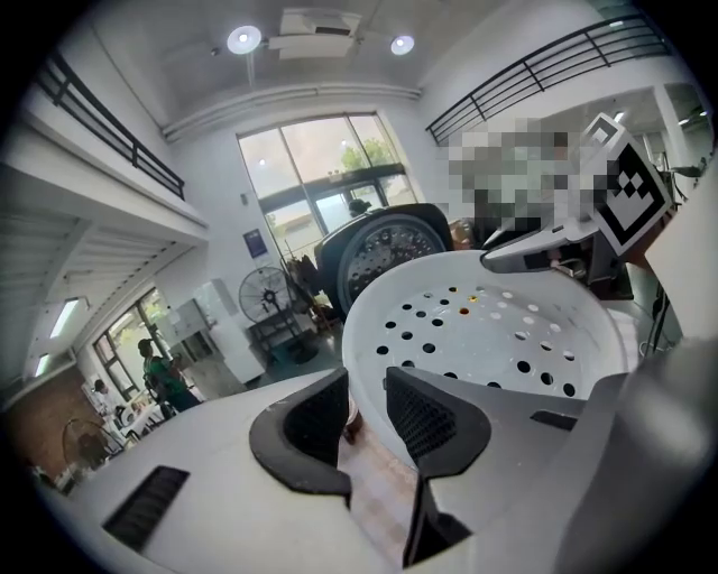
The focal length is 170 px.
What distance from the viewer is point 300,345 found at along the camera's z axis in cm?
239.9

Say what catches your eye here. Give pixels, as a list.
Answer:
- tray (495, 330)

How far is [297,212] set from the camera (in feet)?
9.972

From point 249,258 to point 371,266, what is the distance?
9.931 ft

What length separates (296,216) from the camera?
304.1 centimetres

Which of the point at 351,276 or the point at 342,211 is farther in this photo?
the point at 342,211

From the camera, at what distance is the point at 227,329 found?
6.812 feet

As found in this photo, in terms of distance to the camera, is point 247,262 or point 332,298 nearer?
point 332,298

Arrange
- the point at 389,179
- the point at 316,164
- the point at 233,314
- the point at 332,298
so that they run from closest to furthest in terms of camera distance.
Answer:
the point at 332,298, the point at 233,314, the point at 316,164, the point at 389,179

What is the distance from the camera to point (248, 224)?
249.2cm

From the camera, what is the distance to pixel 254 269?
2.580 meters

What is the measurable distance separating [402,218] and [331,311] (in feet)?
9.053

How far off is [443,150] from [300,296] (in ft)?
16.892

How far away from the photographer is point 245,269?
252.2 centimetres

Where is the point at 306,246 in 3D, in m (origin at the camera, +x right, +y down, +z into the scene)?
(-1.053, -0.699, 2.936)

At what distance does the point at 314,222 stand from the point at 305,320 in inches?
74.63

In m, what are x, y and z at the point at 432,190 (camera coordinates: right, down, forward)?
(1.740, -2.461, 3.912)

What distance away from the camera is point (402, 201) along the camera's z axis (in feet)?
13.012
